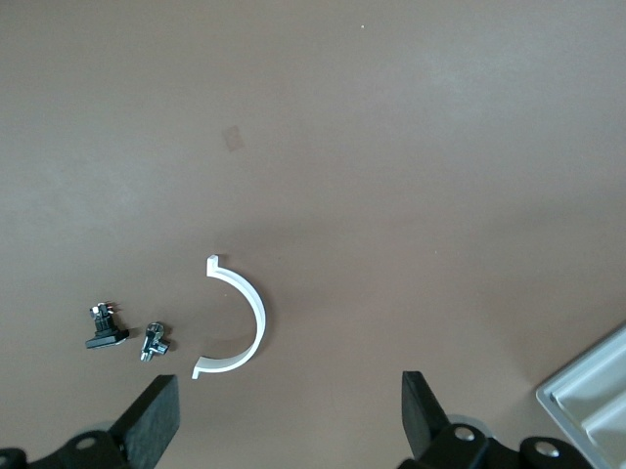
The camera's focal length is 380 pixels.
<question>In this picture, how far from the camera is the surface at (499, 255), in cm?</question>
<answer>51.2</answer>
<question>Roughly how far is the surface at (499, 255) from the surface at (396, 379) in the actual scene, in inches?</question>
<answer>9.2</answer>
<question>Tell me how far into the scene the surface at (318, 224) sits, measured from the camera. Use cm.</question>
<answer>52.3</answer>
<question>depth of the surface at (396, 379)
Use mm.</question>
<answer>566</answer>
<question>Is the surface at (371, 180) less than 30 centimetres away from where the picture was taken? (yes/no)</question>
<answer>No</answer>
